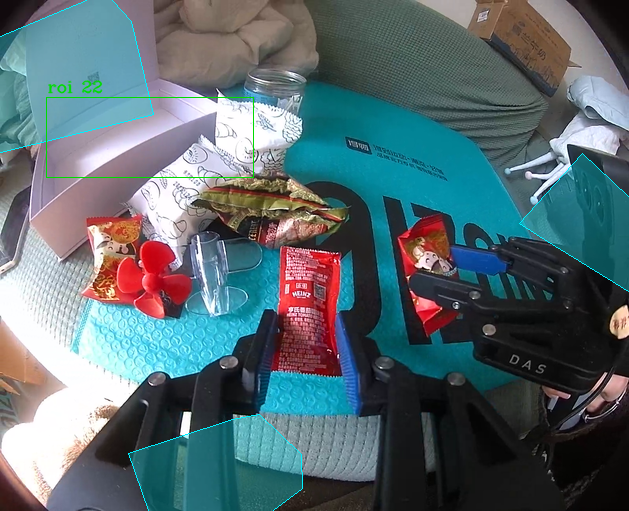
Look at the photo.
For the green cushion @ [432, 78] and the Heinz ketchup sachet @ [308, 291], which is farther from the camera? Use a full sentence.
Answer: Between the green cushion @ [432, 78] and the Heinz ketchup sachet @ [308, 291], the greater distance from the camera belongs to the green cushion.
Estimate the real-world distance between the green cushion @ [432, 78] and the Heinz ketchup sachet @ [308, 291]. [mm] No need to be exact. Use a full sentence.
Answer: The segment joining the green cushion @ [432, 78] and the Heinz ketchup sachet @ [308, 291] has a length of 641 millimetres.
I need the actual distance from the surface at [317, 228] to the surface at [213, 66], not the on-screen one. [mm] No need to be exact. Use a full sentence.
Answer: Taking depth into account, the surface at [317, 228] and the surface at [213, 66] are 384 millimetres apart.
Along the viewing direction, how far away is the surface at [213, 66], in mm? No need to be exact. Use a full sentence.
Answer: The photo places the surface at [213, 66] at a depth of 309 millimetres.
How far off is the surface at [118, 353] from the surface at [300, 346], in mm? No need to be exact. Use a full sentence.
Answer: As the crow flies, the surface at [300, 346] to the surface at [118, 353] is 130 millimetres.
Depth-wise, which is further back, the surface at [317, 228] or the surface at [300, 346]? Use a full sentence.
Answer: Of the surface at [317, 228] and the surface at [300, 346], the one with the larger depth is the surface at [317, 228].
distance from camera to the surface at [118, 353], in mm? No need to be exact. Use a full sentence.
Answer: The surface at [118, 353] is at a depth of 118 millimetres.
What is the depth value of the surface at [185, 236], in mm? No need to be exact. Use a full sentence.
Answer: The photo places the surface at [185, 236] at a depth of 160 millimetres.
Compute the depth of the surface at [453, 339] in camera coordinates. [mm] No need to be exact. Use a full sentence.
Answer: The surface at [453, 339] lies at roughly 182 millimetres from the camera.
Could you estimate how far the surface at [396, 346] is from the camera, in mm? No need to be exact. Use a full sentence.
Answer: The depth of the surface at [396, 346] is 172 millimetres.
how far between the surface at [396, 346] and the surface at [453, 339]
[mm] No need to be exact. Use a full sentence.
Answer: Between the surface at [396, 346] and the surface at [453, 339], the distance is 64 millimetres.
